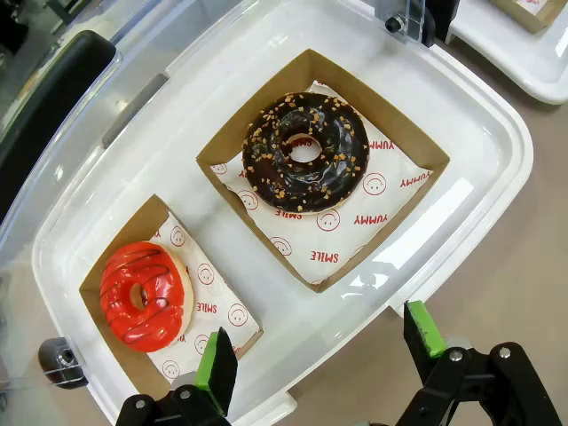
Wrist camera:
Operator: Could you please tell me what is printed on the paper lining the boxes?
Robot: Red smiley faces and words
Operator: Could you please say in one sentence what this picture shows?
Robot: Two donuts, one with dark chocolate icing and one with red icing, sit in paper-lined cardboard boxes on a white tray, with black and green gripper fingers at the bottom edge.
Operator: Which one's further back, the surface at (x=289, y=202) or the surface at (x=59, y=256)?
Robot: The surface at (x=59, y=256)
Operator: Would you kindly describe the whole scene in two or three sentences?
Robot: A large white tray on a brownish surface holds two open cardboard boxes, each lined with printed paper and holding a donut. One donut has dark icing with light-coloured bits on top, and the other is red with dark stripes. Black gripper fingers with green pads reach in from the bottom, and part of another white tray is visible at the top right.
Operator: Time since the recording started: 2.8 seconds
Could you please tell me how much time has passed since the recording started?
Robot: 2.8 seconds
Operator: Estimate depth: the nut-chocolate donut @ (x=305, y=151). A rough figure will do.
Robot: About 241mm
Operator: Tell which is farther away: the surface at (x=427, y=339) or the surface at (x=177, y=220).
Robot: The surface at (x=177, y=220)
